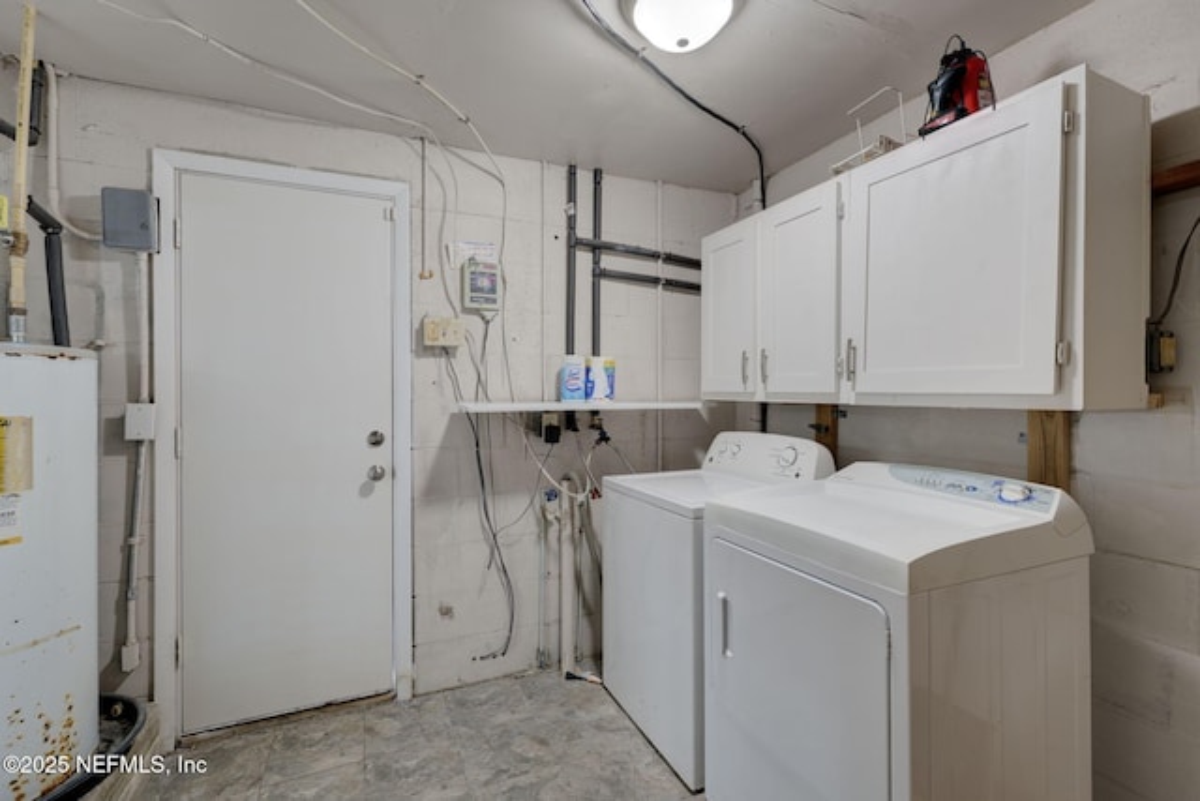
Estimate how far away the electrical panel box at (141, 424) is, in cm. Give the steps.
Opposite edges: (139, 402), (139, 442)
Actual span: about 14.1 cm
Apparent span = 442 - 402 = 40 px
Focal length: about 520 px
Depth = focal length * actual span / apparent span = 520 * 14.1 / 40 = 183.3 cm
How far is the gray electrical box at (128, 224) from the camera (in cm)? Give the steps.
Opposite edges: (129, 188), (129, 251)
Actual span: about 22.2 cm
Apparent span = 251 - 188 = 63 px
Depth = focal length * actual span / apparent span = 520 * 22.2 / 63 = 183.2 cm
